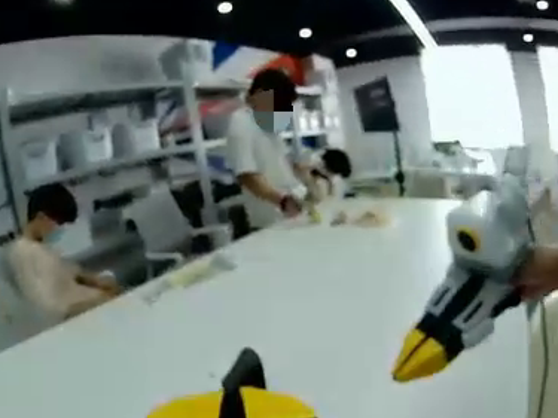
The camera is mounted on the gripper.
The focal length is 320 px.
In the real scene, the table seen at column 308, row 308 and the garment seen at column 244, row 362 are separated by 72 centimeters, point to point.
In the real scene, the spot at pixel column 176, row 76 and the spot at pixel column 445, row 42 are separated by 461 centimeters, point to point.
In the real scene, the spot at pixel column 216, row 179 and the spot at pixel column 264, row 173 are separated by 190 centimeters, point to point.
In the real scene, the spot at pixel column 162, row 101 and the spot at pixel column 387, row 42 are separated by 428 centimeters, point to point.
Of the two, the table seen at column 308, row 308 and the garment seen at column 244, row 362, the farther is the table.
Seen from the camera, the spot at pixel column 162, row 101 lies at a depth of 311 centimeters.
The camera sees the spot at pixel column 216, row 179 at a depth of 349 centimeters.
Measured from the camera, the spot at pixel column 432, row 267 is 95 centimeters away.
